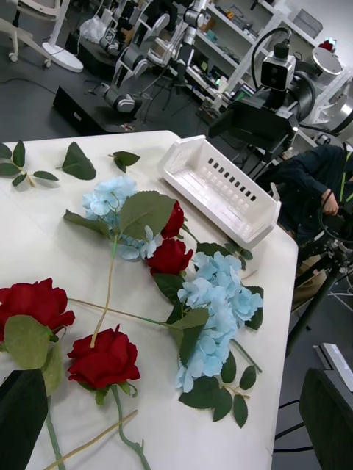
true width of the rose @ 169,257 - 6 cm.
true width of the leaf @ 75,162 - 7 cm.
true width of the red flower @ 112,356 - 5 cm.
